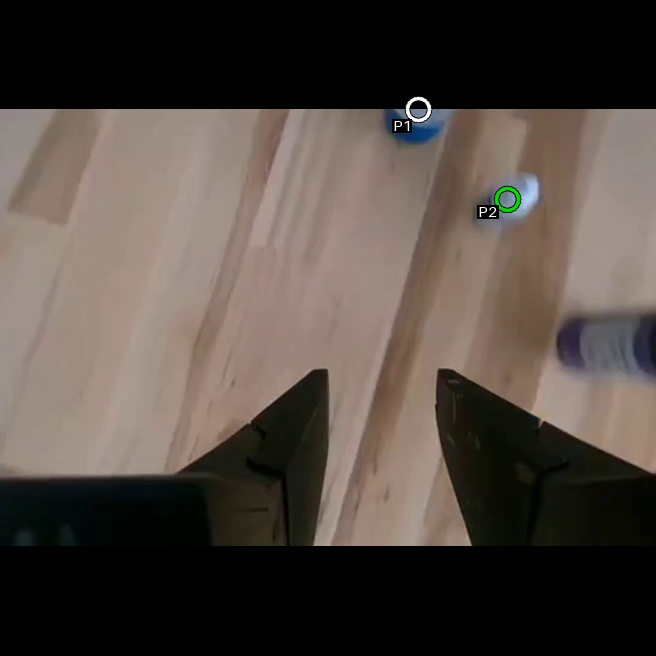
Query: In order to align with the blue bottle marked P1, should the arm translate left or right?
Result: right
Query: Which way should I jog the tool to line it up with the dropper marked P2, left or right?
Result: right
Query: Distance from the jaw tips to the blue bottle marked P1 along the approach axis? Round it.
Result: 0.12 m
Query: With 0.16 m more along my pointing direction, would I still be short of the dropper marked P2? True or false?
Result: false
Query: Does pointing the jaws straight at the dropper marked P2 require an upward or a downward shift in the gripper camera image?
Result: up
